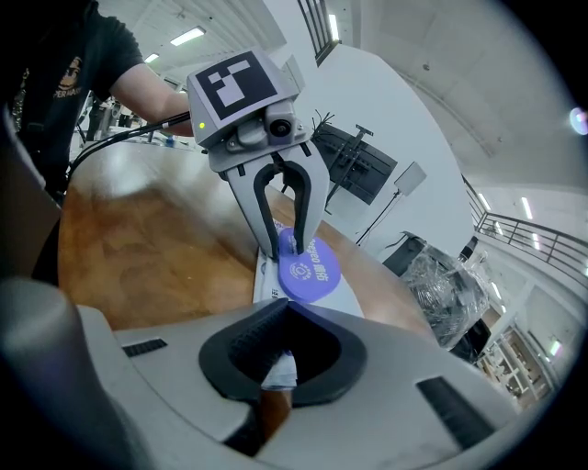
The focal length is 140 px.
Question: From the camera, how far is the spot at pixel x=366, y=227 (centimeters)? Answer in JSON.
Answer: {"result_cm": 188.2}

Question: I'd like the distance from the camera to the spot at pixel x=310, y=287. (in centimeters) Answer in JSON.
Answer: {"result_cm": 12.9}

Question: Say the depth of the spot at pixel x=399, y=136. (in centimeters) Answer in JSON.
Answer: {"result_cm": 148.2}

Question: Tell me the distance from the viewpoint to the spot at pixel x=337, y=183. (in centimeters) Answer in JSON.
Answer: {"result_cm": 160.3}

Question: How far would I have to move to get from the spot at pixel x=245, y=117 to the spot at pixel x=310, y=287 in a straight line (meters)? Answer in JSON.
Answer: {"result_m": 0.160}

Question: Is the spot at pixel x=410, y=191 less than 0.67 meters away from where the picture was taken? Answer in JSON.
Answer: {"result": false}

